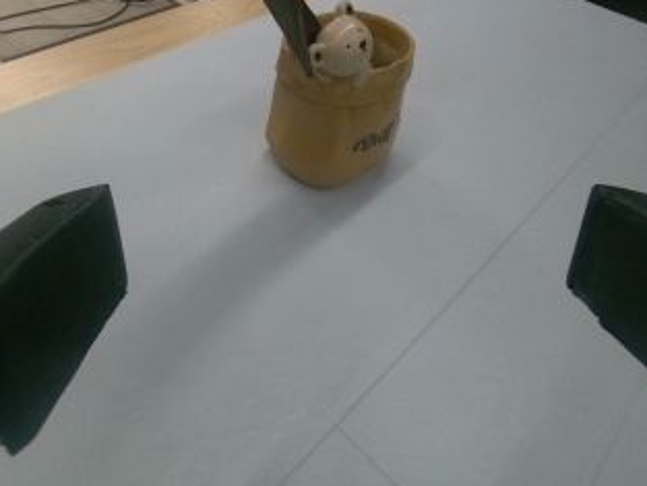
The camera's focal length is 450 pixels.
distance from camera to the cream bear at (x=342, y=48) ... 8 in
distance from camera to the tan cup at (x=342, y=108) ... 9 in
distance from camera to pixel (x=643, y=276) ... 3 in
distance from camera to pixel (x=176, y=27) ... 17 in
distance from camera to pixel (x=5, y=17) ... 62 in
